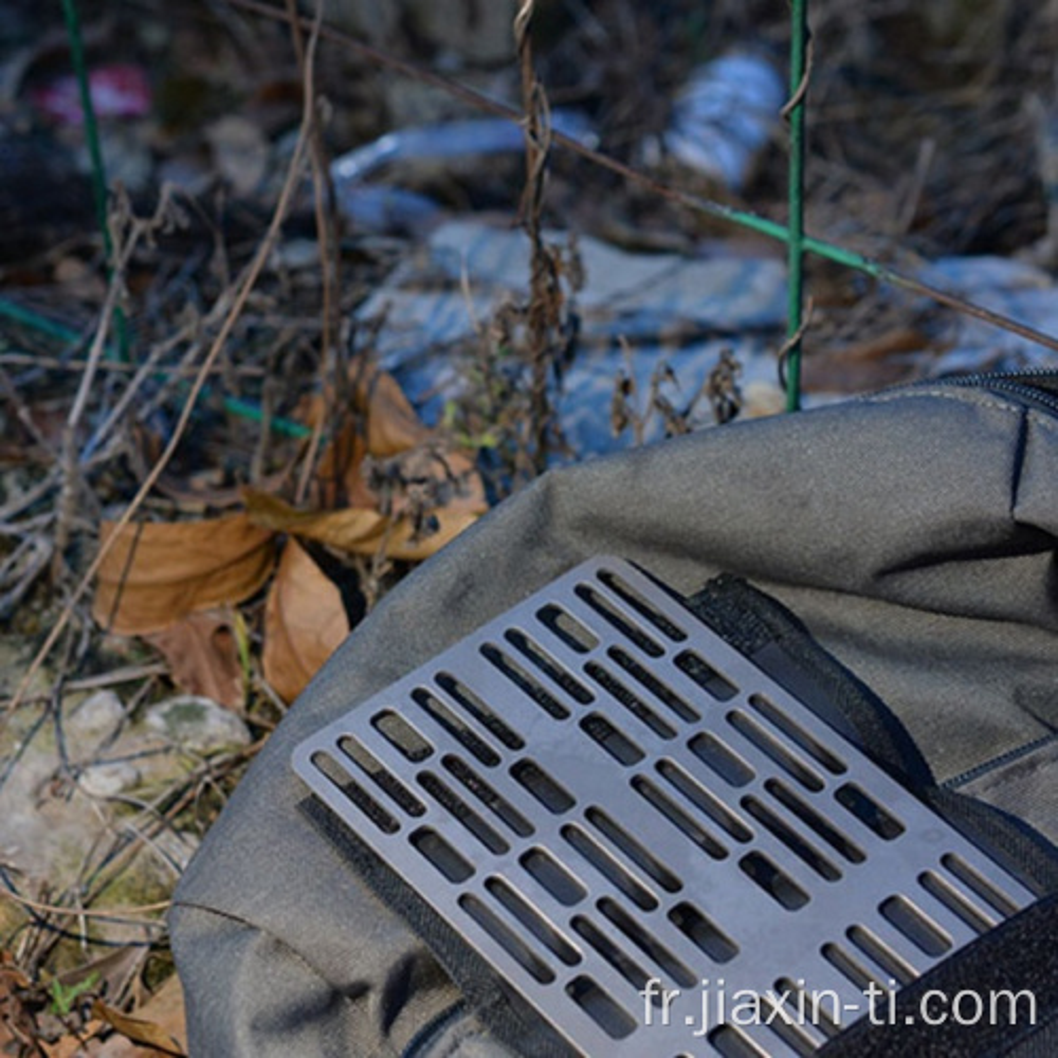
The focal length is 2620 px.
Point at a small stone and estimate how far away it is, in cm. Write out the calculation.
Position in the image: (197, 724)
Endpoints: (147, 714), (250, 737)
Size in the image = sqrt((250 - 147)^2 + (737 - 714)^2) = 106 px
Real size: about 5.6 cm
Distance = focal length * real size / size in the image = 2620 * 5.6 / 106 = 138.4 cm
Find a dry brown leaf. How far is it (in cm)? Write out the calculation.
Position in the image: (358, 527)
Endpoints: (246, 511), (472, 523)
Size in the image = sqrt((472 - 246)^2 + (523 - 511)^2) = 226 px
Real size: about 12.1 cm
Distance = focal length * real size / size in the image = 2620 * 12.1 / 226 = 140.3 cm
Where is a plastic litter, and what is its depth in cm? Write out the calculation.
Position in the image: (604, 305)
Endpoints: (358, 314), (781, 326)
Size in the image = sqrt((781 - 358)^2 + (326 - 314)^2) = 423 px
Real size: about 27.4 cm
Distance = focal length * real size / size in the image = 2620 * 27.4 / 423 = 169.7 cm
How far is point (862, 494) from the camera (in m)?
1.199
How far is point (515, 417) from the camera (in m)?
1.457
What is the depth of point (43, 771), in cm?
135.1
